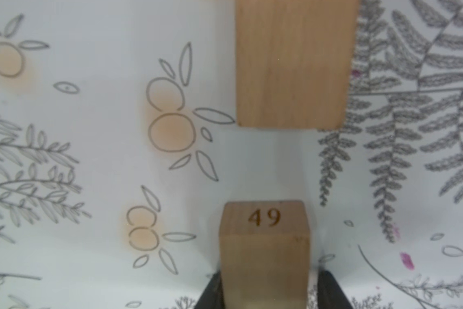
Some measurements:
gripper-frame offset to the plain tan rectangular wooden block near column 265, row 229?
[a] 0.1 centimeters left, 3.2 centimeters up, 0.7 centimeters back
[b] 0.1 centimeters left, 3.2 centimeters down, 0.7 centimeters back
=> [a]
